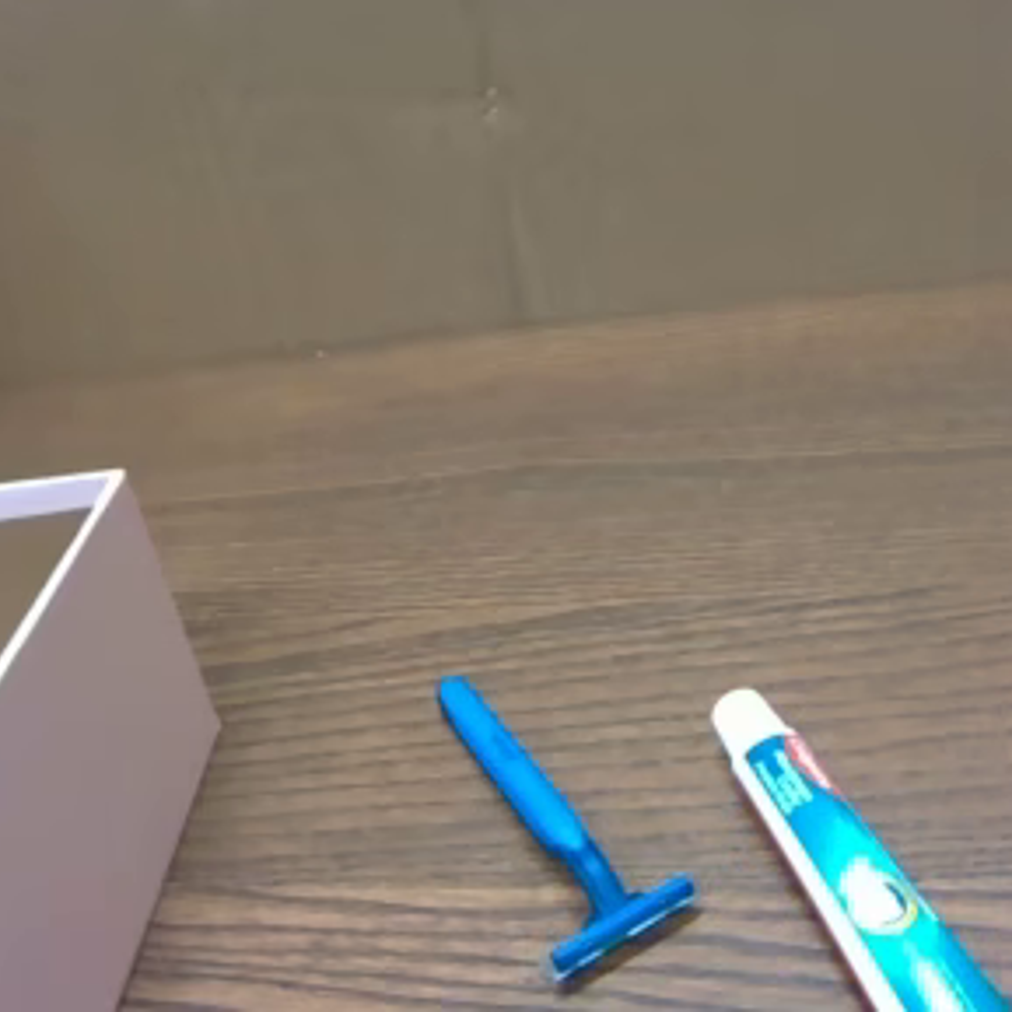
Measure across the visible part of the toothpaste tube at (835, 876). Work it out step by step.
Actual span: about 2.3 cm
Endpoints: (807, 899), (882, 840)
Span in pixels = sqrt((882 - 807)^2 + (899 - 840)^2) = 95 px
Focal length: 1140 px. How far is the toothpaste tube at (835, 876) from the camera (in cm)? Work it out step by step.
Distance from the camera = focal length * actual span / span in pixels = 1140 * 2.3 / 95 = 27.6 cm
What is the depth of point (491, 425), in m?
0.550
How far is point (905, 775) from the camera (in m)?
0.319
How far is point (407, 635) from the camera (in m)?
0.415
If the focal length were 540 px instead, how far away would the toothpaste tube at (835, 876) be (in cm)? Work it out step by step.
Distance from the camera = focal length * actual span / span in pixels = 540 * 2.3 / 95 = 13.1 cm
